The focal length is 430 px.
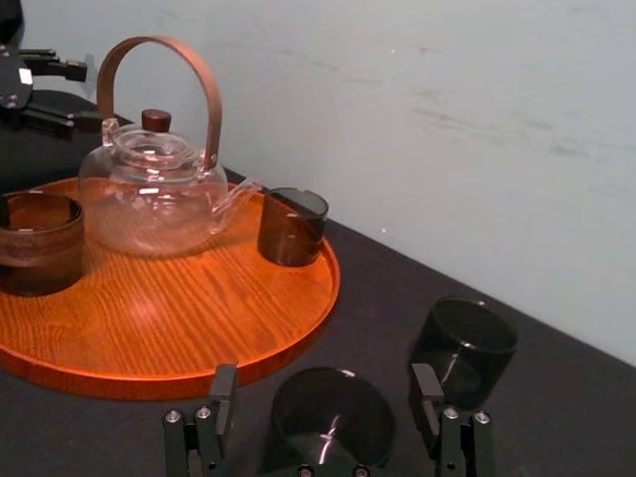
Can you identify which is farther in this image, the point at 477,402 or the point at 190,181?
the point at 190,181

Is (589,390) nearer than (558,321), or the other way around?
(589,390)

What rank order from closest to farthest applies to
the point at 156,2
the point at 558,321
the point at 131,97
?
1. the point at 558,321
2. the point at 156,2
3. the point at 131,97

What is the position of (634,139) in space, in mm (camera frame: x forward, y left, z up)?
(375, -272, 85)

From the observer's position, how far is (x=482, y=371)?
0.300 m

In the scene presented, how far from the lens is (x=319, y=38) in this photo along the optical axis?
0.520 m

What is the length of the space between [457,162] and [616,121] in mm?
143

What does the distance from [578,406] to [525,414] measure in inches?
2.21

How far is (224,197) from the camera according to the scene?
0.407m

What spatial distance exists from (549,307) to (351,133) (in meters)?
0.296

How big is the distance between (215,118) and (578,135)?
328mm

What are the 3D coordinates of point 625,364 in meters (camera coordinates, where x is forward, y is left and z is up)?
(0.412, -0.295, -0.121)

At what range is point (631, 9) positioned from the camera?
0.354 m

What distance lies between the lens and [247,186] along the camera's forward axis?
0.395 m

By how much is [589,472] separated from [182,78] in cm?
68.8

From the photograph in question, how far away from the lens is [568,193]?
1.359ft

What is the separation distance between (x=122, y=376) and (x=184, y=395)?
41 millimetres

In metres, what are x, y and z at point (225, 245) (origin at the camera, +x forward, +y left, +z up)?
(0.448, 0.097, -0.008)

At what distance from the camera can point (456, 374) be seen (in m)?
0.307

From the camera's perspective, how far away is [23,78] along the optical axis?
0.362m

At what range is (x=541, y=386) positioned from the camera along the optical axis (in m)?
0.360

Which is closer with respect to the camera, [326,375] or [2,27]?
[326,375]

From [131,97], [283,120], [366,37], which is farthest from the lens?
[131,97]
